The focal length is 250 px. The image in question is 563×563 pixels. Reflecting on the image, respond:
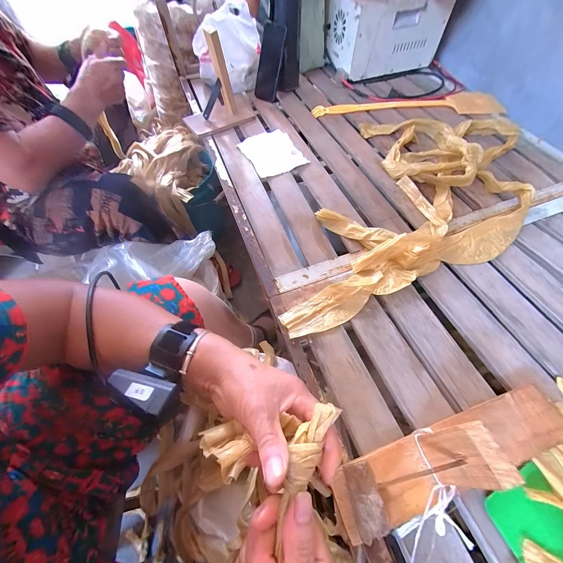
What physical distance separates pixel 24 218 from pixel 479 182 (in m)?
0.989

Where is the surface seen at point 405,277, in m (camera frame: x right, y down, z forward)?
(0.204, -0.007, 0.406)

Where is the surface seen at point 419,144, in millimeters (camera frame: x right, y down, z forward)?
(353, -351, 629)

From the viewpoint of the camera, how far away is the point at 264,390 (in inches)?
8.60

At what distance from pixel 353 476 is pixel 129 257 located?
55.0 cm

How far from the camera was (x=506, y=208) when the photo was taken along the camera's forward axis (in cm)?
49.6

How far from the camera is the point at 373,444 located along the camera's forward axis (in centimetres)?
29.5

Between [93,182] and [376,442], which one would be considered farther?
[93,182]

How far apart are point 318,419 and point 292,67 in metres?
0.974

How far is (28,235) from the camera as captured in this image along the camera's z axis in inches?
22.05

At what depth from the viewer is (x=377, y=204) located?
0.512 metres

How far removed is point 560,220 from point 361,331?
0.474 meters

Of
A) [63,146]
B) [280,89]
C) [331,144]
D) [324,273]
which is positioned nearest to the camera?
[324,273]

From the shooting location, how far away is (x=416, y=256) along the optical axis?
15.83 inches

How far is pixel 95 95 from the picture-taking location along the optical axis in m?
0.537

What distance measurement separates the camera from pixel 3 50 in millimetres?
433

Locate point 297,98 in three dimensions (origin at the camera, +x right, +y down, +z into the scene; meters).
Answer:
(0.050, -0.573, 0.770)

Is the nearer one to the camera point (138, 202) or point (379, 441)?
point (379, 441)

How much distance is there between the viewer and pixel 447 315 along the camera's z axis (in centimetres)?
38.7

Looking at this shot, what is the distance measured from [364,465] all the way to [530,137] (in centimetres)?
84.1

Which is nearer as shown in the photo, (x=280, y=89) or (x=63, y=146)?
(x=63, y=146)

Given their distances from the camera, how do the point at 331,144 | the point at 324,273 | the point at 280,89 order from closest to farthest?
1. the point at 324,273
2. the point at 331,144
3. the point at 280,89

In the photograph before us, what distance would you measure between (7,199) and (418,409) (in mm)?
857
